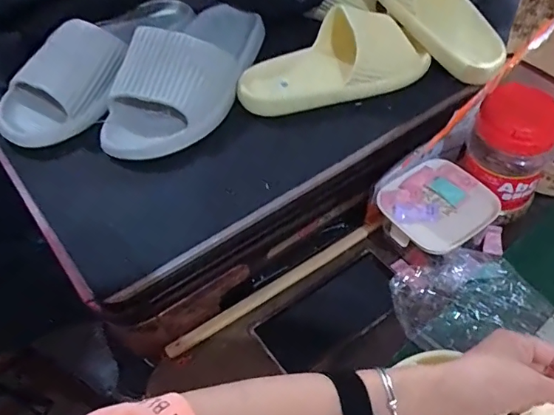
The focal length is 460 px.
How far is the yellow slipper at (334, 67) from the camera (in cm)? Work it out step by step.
Opposite edges: (237, 97), (430, 56)
Physical size across the view ≈ 23.1 cm
Size in pixels = √((430 − 237)² + (97 − 56)²) = 197 px
Distance = focal length × physical size / size in pixels = 460 × 23.1 / 197 = 53.9 cm
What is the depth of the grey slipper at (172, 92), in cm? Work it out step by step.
Opposite edges: (215, 5), (150, 160)
Physical size across the view ≈ 19.1 cm
Size in pixels = √((215 − 150)² + (160 − 5)²) = 168 px
Distance = focal length × physical size / size in pixels = 460 × 19.1 / 168 = 52.3 cm
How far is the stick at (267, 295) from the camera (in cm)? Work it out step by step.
Opposite edges: (166, 354), (379, 223)
Physical size across the view ≈ 28.3 cm
Size in pixels = √((379 − 166)² + (354 − 223)²) = 250 px
Distance = focal length × physical size / size in pixels = 460 × 28.3 / 250 = 52.1 cm
